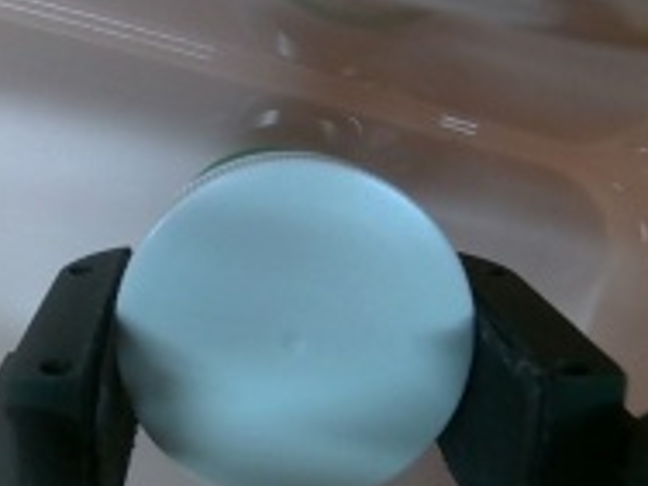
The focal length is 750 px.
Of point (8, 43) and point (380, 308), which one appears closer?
point (380, 308)

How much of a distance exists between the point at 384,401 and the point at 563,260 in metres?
0.085

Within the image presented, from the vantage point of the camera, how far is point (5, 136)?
0.148 meters

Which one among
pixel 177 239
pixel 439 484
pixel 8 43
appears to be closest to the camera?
pixel 177 239

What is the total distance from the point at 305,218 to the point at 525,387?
2.9 cm

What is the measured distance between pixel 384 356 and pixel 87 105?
9.2 centimetres

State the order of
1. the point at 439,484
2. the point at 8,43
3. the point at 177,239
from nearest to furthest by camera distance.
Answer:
the point at 177,239 → the point at 8,43 → the point at 439,484

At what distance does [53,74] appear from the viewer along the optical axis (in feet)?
0.481

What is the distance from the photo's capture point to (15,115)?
5.81 inches

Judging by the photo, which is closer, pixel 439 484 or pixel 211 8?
pixel 211 8

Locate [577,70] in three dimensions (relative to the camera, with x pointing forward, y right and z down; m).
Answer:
(0.157, 0.049, -0.034)

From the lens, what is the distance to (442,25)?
0.152 metres

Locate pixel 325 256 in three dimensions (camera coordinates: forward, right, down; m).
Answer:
(0.085, 0.000, 0.002)

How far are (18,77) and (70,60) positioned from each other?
11mm

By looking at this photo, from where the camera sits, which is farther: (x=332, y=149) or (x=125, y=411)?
(x=332, y=149)

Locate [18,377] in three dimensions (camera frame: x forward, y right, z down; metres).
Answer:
(0.070, -0.030, 0.013)

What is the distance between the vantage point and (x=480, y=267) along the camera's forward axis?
0.106 meters

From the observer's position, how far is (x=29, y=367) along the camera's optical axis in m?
0.072

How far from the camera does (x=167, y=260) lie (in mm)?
83

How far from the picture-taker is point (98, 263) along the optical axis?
100 mm

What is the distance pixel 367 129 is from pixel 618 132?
50mm

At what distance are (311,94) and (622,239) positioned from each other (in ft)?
0.230

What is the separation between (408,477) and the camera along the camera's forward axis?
0.549ft
